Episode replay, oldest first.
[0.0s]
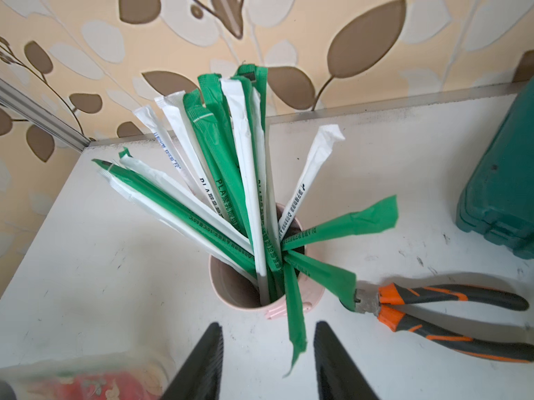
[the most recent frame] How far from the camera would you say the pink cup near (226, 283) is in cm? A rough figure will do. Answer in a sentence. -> The photo places the pink cup near (226, 283) at a depth of 22cm.
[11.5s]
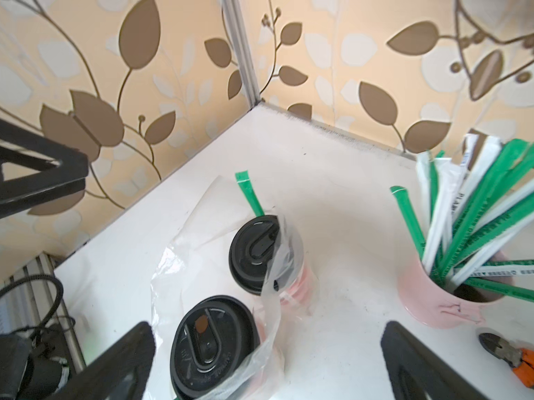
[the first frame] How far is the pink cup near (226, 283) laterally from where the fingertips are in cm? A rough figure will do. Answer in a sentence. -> The off-center distance of the pink cup near (226, 283) from the gripper centerline is 4cm to the left.
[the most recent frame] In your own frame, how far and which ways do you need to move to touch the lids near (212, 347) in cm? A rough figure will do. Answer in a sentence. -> My fingers reach the lids near (212, 347) once I move 5cm to the left, 12cm down and 7cm forward.
